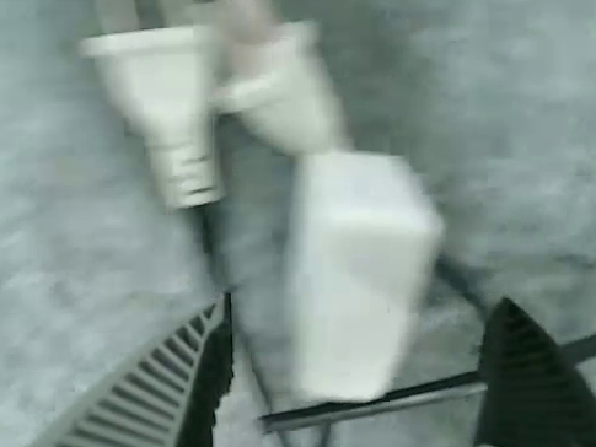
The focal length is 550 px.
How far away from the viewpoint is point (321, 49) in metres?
0.121

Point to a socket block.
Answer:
(355, 240)

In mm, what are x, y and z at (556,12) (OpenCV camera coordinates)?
(55, -45, 120)

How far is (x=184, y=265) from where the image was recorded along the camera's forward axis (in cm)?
13.9

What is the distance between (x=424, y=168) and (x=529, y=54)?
0.109ft

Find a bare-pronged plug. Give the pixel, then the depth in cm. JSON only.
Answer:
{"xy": [150, 81], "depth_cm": 12.1}

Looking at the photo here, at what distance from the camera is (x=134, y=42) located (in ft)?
0.389

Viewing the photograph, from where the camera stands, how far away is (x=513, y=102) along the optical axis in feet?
0.416

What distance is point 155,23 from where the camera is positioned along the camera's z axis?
0.117m

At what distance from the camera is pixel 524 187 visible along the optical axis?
0.134m

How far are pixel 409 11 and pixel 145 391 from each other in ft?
0.302

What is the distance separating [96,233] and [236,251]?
3.4 cm

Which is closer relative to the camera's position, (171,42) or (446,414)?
(171,42)

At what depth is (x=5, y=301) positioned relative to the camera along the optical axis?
0.463ft

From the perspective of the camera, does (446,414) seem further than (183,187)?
Yes

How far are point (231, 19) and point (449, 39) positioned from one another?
0.155ft

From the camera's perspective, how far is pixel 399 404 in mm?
158

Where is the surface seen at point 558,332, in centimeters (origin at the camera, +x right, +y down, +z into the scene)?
(7.0, 2.9, 15.1)
